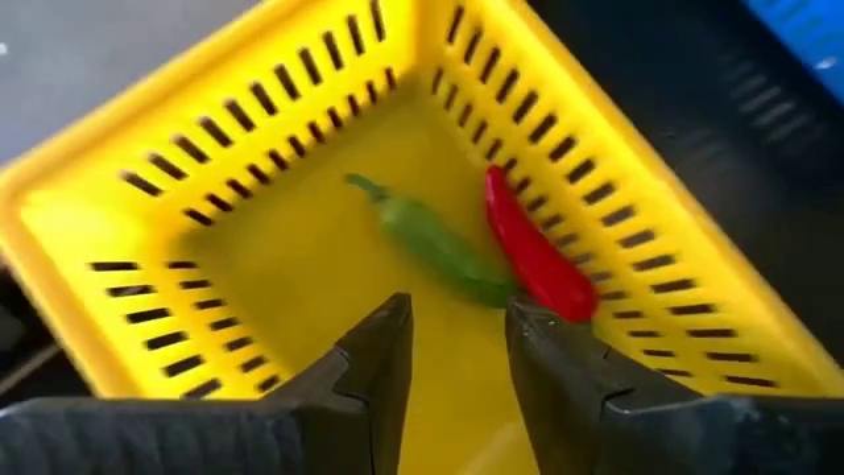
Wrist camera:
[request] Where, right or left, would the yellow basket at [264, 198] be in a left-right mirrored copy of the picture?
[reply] Right.
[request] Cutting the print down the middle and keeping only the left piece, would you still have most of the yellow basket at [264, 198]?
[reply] Yes.
